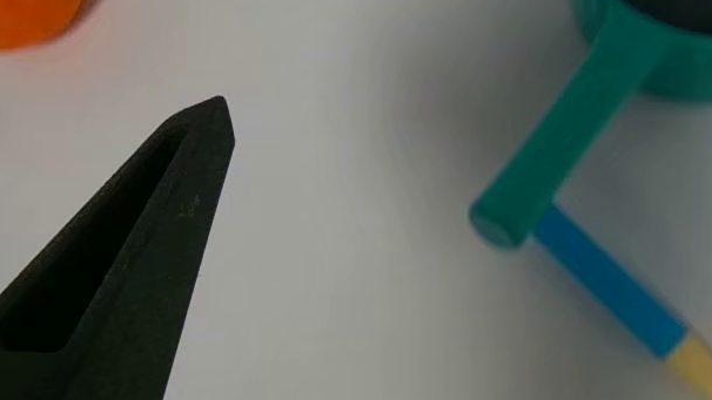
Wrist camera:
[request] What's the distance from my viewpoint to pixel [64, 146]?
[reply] 36.7 cm
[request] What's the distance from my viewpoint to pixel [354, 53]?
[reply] 34.8 cm
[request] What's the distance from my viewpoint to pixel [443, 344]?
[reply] 30.0 cm
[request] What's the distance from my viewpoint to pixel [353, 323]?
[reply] 31.1 cm
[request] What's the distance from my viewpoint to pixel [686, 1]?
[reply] 30.2 cm
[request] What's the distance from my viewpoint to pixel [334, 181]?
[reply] 33.1 cm
